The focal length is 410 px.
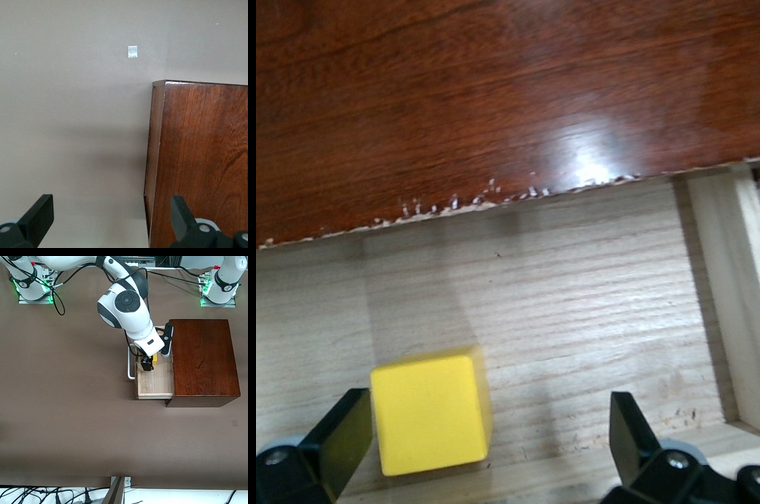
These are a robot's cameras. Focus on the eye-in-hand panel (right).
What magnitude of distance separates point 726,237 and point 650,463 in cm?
15.0

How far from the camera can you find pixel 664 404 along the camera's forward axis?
9.15 inches

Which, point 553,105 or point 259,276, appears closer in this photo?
point 553,105

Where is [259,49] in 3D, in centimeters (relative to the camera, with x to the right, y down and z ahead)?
(-10.8, -8.8, 17.9)

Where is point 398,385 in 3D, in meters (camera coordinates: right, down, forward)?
(-0.051, 0.063, 0.192)

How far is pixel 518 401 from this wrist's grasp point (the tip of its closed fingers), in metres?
0.077

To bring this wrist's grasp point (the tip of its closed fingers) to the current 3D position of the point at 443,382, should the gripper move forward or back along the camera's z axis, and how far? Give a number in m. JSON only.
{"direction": "forward", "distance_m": 0.028}

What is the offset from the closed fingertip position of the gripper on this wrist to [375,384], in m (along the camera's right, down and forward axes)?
(-0.057, 0.002, 0.029)

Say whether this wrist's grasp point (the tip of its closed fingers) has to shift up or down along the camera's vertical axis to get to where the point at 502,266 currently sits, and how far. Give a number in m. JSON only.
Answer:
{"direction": "up", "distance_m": 0.052}

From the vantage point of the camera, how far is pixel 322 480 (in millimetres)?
115

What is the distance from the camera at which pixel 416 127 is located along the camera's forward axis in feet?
0.558

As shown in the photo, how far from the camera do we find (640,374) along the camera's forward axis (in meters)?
0.235

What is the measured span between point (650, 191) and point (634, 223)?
0.023 metres

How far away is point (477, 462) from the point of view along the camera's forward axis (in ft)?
0.757

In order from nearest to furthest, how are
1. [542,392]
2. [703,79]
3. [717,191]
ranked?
1. [703,79]
2. [717,191]
3. [542,392]

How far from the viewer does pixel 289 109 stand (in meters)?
0.174

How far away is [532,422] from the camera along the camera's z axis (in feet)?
0.765

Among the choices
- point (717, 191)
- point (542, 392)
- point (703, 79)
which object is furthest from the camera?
point (542, 392)

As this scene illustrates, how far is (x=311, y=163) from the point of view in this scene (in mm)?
169

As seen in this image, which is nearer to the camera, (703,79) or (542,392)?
(703,79)

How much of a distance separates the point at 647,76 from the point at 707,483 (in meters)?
0.149

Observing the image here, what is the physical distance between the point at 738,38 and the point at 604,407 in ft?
0.646

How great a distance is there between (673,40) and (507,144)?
0.084 metres

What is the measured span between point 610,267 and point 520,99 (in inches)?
4.66

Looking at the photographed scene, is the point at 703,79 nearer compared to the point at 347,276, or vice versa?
the point at 703,79

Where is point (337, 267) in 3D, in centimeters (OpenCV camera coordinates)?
(-10.3, 1.0, 24.8)

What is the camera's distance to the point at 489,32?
175 mm
